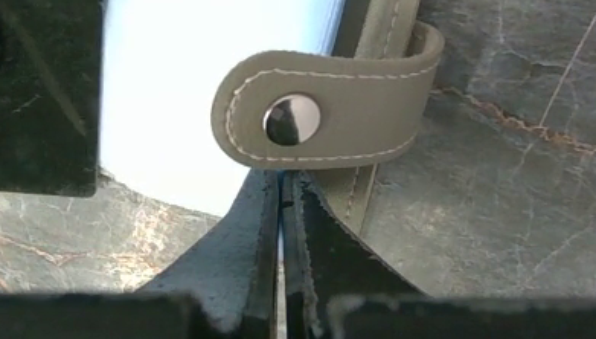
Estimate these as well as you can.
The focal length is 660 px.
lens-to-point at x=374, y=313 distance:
3.5 cm
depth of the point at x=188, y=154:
16.1 cm
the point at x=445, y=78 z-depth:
13.4 cm
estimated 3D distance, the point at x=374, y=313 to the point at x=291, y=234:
6.9 cm
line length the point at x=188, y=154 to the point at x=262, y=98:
6.2 cm
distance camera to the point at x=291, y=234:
10.3 cm
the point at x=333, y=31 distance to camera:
13.2 cm
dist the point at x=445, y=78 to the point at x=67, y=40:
8.5 cm
